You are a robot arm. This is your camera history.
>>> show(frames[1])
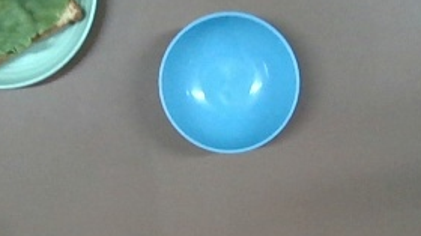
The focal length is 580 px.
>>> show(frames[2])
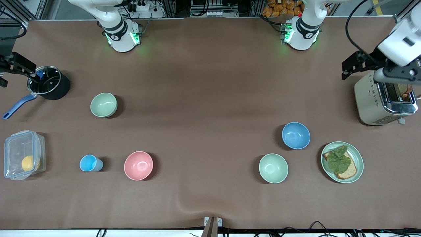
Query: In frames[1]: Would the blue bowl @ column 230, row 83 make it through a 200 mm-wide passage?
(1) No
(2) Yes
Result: 2
